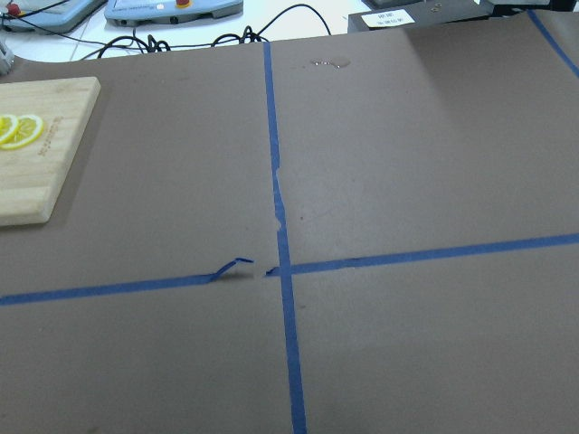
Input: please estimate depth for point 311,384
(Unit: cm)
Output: 31.3 centimeters.
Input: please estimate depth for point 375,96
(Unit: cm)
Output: 53.3 centimeters.
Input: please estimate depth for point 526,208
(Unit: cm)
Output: 40.7 centimeters.
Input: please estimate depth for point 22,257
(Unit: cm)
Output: 40.1 centimeters.
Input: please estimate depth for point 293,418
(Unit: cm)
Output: 29.9 centimeters.
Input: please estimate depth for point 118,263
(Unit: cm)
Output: 39.1 centimeters.
